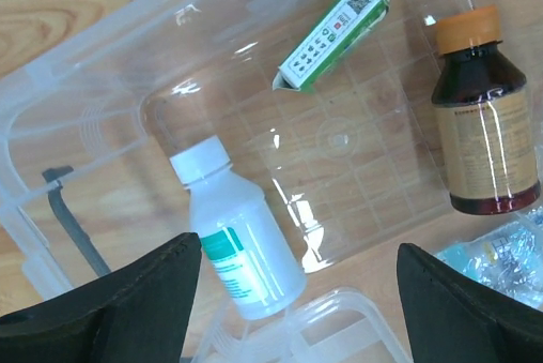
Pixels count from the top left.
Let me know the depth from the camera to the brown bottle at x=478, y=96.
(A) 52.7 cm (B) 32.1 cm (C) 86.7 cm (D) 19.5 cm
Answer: (D)
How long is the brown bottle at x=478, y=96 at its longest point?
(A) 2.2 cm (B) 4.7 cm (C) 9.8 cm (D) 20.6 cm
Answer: (C)
